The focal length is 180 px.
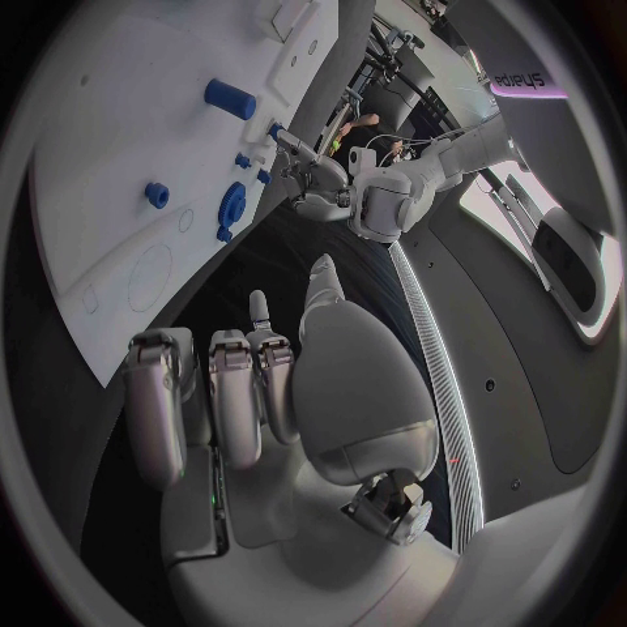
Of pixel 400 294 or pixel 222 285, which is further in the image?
pixel 400 294

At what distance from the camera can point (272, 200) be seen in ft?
1.660

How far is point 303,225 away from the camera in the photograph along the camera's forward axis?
1471mm

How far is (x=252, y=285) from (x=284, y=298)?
17.5 centimetres

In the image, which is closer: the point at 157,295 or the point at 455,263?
the point at 157,295

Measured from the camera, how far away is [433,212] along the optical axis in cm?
227.6

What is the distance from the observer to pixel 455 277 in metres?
1.602

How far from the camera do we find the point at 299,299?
96.3cm

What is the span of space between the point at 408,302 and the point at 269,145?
2307mm

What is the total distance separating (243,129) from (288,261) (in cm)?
91.3

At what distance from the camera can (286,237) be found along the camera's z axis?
120.0 centimetres

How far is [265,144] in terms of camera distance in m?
0.222

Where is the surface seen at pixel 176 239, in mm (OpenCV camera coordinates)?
(-142, -64, 151)

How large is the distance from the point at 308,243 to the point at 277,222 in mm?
282

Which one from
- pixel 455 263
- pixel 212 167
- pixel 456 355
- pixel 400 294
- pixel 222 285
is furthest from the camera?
pixel 400 294

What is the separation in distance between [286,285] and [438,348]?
1.537 meters

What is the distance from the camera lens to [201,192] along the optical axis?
0.146 m

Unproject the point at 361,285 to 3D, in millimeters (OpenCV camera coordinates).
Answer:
(477, -205, 1552)

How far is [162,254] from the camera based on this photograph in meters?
0.137

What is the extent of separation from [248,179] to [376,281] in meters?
1.815

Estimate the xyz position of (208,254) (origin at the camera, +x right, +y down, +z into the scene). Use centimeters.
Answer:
(-16.1, -7.6, 24.7)

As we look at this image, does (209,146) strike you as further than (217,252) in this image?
No

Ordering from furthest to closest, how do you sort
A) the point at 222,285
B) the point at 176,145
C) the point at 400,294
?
1. the point at 400,294
2. the point at 222,285
3. the point at 176,145
